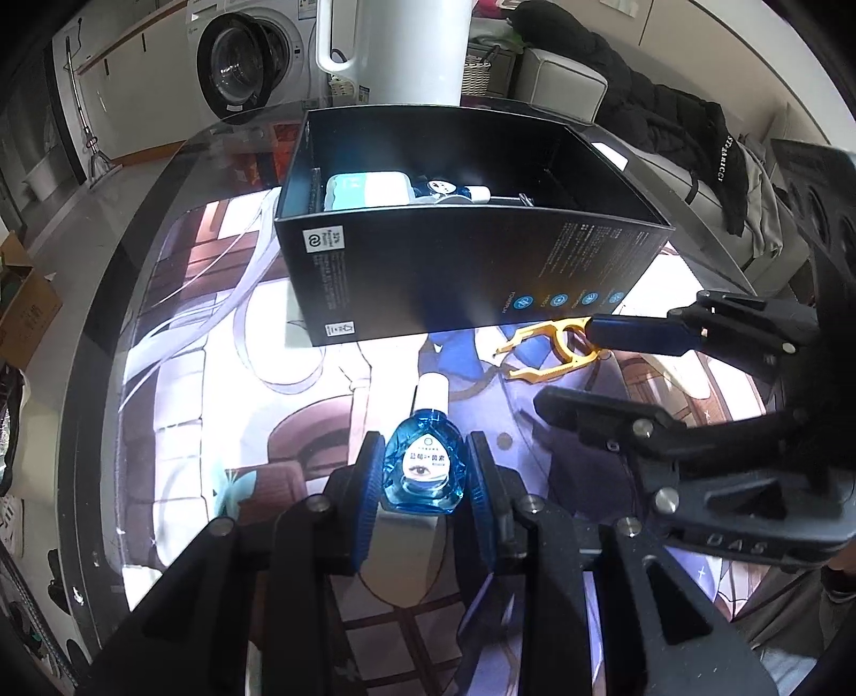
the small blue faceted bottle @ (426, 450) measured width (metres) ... 0.03
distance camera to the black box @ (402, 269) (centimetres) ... 12
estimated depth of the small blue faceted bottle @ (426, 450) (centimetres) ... 11
